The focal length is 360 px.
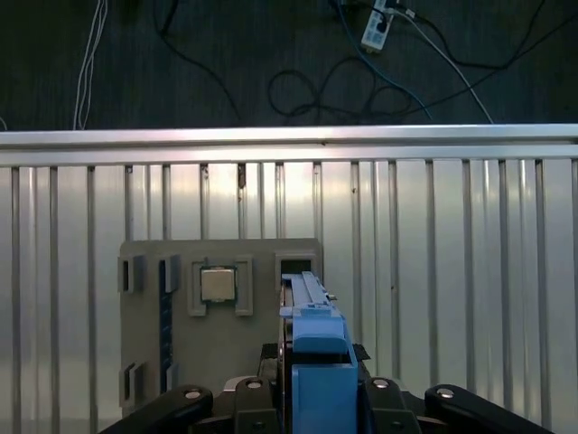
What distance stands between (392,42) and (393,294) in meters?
1.134

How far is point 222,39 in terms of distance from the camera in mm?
1228

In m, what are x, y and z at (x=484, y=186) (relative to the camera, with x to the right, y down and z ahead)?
(0.212, -0.038, 0.383)

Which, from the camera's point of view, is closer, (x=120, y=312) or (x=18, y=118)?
(x=120, y=312)

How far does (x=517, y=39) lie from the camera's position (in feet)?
4.085

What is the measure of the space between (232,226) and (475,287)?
26.6 centimetres

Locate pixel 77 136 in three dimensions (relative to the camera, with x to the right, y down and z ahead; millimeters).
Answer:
(-222, -91, 375)

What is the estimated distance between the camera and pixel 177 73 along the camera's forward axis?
4.016ft

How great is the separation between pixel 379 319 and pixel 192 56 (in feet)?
3.817

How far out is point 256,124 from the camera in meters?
1.223

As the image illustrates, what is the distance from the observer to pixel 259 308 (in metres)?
0.367

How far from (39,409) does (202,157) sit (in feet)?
1.027

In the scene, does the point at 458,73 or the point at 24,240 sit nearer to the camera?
the point at 24,240

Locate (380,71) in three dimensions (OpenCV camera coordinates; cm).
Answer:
(32.2, -52.1, 123.4)

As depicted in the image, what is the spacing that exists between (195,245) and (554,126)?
40.4 centimetres

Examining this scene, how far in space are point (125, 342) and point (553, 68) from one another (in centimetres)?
155.8

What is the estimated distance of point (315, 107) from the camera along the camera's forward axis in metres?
1.228

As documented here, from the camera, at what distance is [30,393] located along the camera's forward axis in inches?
14.56

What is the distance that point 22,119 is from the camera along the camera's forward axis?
1.222m

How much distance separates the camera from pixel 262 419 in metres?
0.093

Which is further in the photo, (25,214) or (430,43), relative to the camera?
(430,43)
